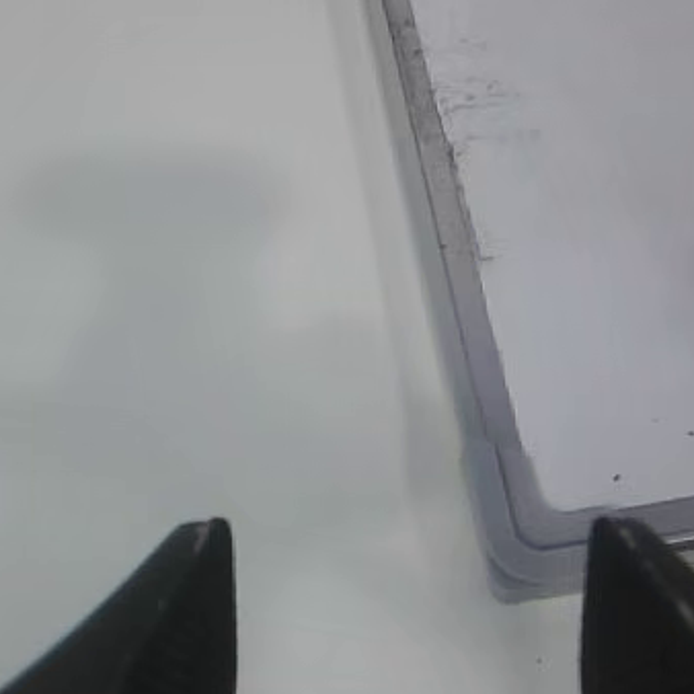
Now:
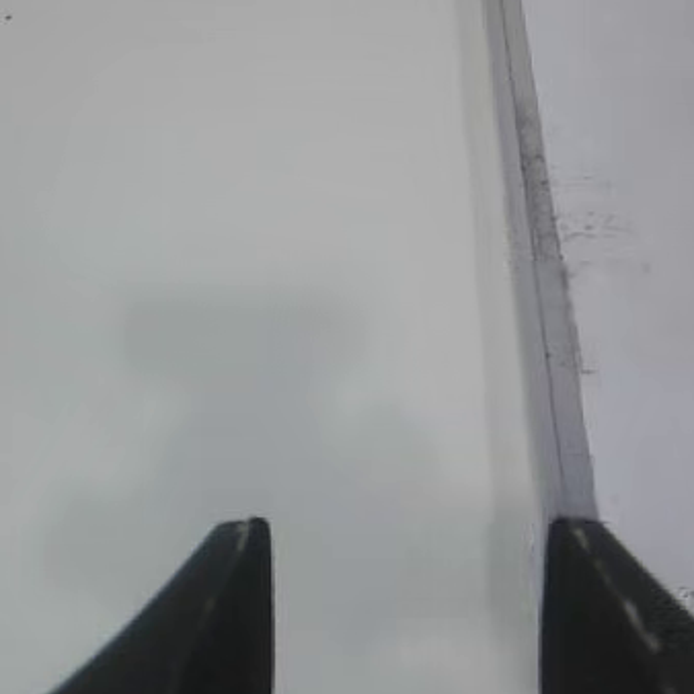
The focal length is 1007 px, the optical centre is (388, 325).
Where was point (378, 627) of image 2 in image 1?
[299, 561]
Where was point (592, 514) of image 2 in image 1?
[505, 410]
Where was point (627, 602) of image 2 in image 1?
on the gripper
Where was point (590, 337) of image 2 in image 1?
[484, 220]
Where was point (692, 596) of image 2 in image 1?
[614, 480]
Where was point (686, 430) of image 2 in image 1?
[592, 306]
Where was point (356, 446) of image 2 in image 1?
[252, 373]
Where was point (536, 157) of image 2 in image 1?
[406, 23]
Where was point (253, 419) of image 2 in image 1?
[138, 360]
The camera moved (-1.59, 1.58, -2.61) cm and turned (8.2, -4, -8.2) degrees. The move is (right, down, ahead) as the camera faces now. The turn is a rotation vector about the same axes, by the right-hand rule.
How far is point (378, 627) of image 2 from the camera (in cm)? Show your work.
Match in image 1: (299, 561)
Lens distortion: small
With the camera's turn undone = (299, 561) rotated by (-8.2, 4, 8.2) degrees = (322, 706)
Disparity in y = 706 - 627 = 79 px
Pixels from centre = 706 - 325 = 381 px
Depth = (focal length * move down - pixels from centre * move ahead) / disparity = (1007 * 1.58 - 381 * (-2.61)) / 79 = (1591.06 - (-994.41)) / 79 = 2585.47 / 79 = 32.7 cm
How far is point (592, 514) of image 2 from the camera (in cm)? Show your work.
Match in image 1: (505, 410)
Lens distortion: small
With the camera's turn undone = (505, 410) rotated by (-8.2, 4, 8.2) degrees = (556, 581)
Disparity in y = 581 - 514 = 67 px
Pixels from centre = 581 - 325 = 256 px
Depth = (focal length * move down - pixels from centre * move ahead) / disparity = (1007 * 1.58 - 256 * (-2.61)) / 67 = (1591.06 - (-668.16)) / 67 = 2259.22 / 67 = 33.7 cm
